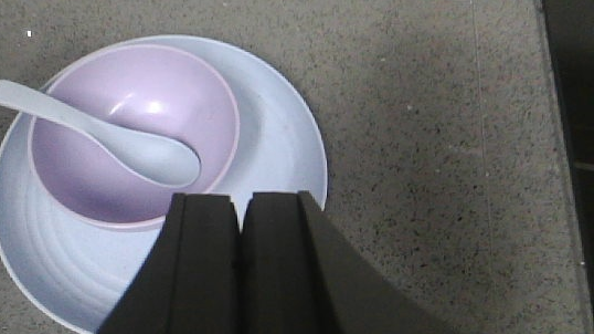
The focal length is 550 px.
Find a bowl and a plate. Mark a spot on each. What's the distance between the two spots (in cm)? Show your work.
Bowl: pixel (156, 89), depth ≈ 40.1 cm
Plate: pixel (72, 265), depth ≈ 34.3 cm
Difference across the image ≈ 11.8 cm
Depth difference = 40.1 - 34.3 = 5.8 cm
Distance = √(difference across the image² + depth difference²) = √(11.8² + 5.8²) = 13.1 cm
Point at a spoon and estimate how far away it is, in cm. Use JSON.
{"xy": [156, 157], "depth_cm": 38.4}
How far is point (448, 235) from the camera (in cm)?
37.0
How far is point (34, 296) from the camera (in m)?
0.323
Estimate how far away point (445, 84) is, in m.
0.439
